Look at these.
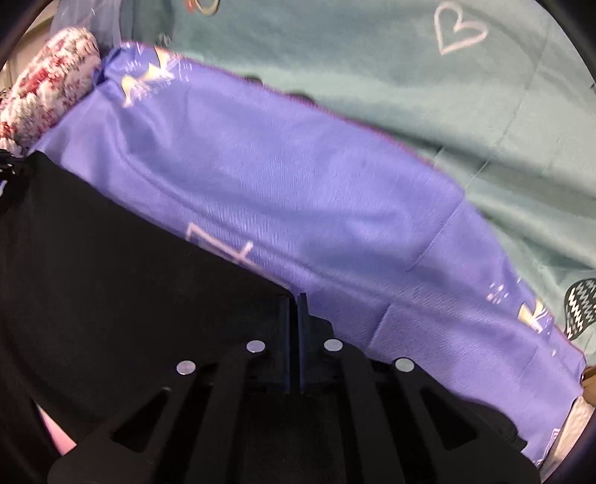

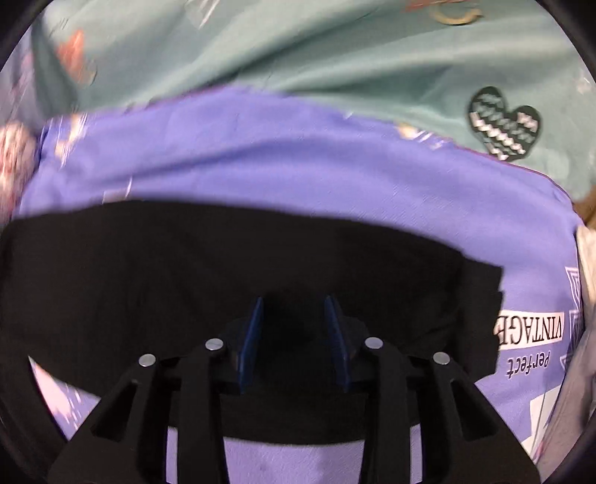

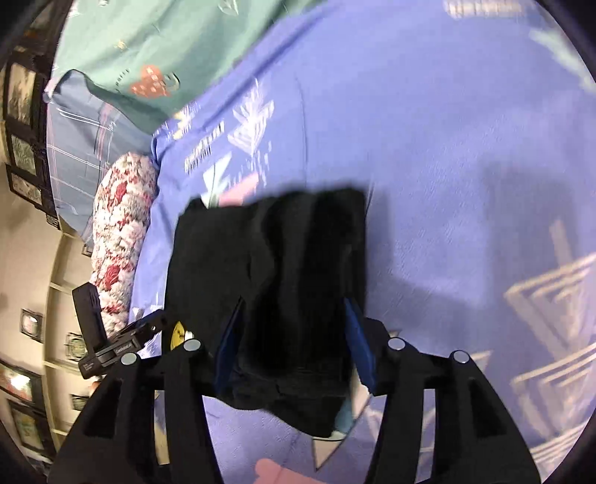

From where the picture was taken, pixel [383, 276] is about 14.7 centimetres away.
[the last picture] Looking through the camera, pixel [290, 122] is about 27.5 centimetres away.
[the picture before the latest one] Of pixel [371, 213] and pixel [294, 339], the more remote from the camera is pixel [371, 213].
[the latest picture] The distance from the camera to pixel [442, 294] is 11.6 centimetres.
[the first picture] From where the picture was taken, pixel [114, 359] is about 10.2 centimetres away.
